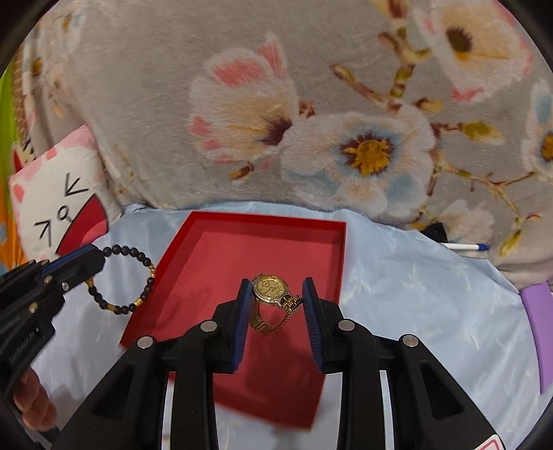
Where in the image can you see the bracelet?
(124,277)

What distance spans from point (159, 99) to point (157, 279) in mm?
269

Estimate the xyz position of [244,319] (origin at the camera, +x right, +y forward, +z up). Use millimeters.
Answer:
(-15, 90, -39)

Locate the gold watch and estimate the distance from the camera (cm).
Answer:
(271, 289), 12.4 cm

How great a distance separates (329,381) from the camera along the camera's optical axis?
0.191m

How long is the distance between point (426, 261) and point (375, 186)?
136 mm

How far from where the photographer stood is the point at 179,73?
0.206 m

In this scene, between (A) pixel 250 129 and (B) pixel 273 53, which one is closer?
(B) pixel 273 53

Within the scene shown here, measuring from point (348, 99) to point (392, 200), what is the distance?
0.169m

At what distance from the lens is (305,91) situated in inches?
7.98

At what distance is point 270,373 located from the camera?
0.663 ft

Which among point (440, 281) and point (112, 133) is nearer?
point (440, 281)

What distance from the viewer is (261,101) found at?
0.745 ft

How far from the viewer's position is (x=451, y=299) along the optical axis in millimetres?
209

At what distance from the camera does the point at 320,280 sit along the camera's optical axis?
0.886ft

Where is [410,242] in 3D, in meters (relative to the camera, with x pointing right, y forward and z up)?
(0.210, 0.294, -0.015)

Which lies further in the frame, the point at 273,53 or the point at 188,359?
the point at 273,53

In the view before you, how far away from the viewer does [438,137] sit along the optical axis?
184mm

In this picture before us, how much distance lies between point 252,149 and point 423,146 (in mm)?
234
